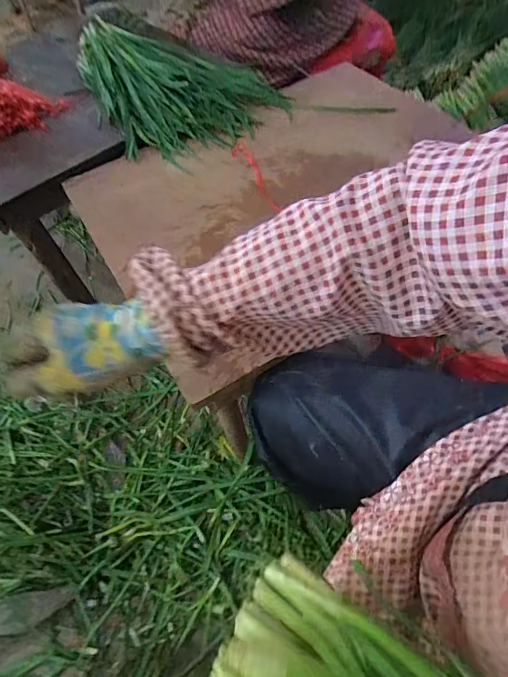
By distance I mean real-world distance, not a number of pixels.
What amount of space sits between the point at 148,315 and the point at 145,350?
3.0cm

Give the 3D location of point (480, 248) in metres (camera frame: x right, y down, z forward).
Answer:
(0.113, -0.045, 0.206)

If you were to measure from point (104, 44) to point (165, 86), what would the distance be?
0.613 ft

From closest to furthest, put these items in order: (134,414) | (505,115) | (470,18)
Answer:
(134,414)
(505,115)
(470,18)

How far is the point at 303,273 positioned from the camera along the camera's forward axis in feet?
0.88

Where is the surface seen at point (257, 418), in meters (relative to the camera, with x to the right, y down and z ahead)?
(0.004, 0.089, 0.461)

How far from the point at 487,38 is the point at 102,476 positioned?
137.9 cm

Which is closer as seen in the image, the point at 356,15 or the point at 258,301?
the point at 258,301

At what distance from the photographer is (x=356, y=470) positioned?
16.47 inches

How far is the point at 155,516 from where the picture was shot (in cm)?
72.6

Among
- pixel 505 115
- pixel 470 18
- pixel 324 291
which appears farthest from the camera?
pixel 470 18

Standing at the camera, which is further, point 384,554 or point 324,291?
point 384,554

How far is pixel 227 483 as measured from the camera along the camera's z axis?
2.413ft

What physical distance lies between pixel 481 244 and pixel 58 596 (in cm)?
75.2

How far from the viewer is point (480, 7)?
1219mm

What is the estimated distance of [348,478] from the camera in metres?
0.43

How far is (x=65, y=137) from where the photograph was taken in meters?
0.70

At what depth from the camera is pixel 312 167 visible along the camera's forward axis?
626mm

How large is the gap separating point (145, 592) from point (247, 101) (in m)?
0.83

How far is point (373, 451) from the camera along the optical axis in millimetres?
407

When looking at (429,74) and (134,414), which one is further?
(429,74)

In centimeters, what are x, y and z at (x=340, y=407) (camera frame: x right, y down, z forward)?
(8.9, 7.0, 42.3)

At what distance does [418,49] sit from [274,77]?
1.598ft
